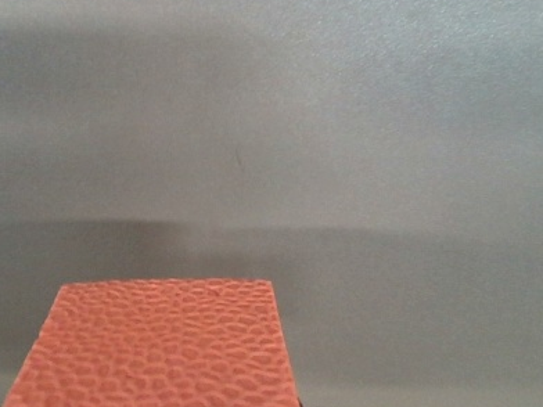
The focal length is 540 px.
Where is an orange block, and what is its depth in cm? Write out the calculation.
Location: (151, 399)
Edge pixels: (9, 394), (295, 394)
Span in the image = 295 - 9 = 286 px
True span: about 5.6 cm
Distance from the camera = focal length * true span / span in the image = 540 * 5.6 / 286 = 10.6 cm
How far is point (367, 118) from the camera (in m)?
0.206
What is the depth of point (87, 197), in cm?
21.8
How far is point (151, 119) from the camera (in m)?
0.209
